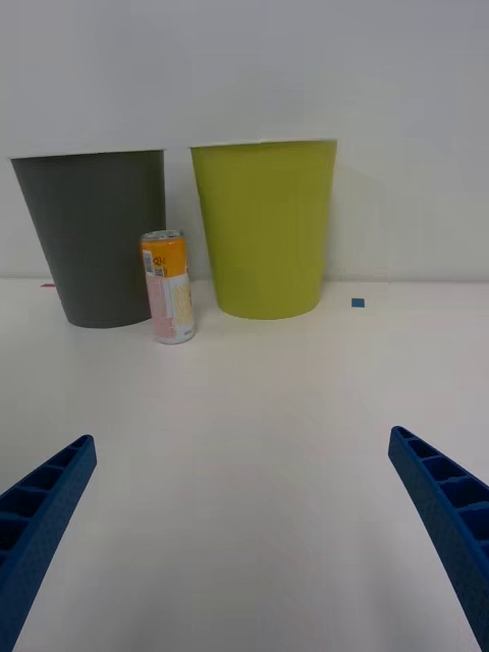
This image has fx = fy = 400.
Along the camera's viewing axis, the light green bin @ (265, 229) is 50.4 centimeters out.
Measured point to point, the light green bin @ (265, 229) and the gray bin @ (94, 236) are 21.6 centimeters apart.
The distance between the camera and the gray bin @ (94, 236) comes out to 50.2 centimeters.
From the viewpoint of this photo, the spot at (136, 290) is 55.7 centimeters away.
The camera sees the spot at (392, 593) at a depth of 21.3 centimeters.
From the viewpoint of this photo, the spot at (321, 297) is 63.7 centimeters away.
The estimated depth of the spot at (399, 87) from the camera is 56.5 centimeters.
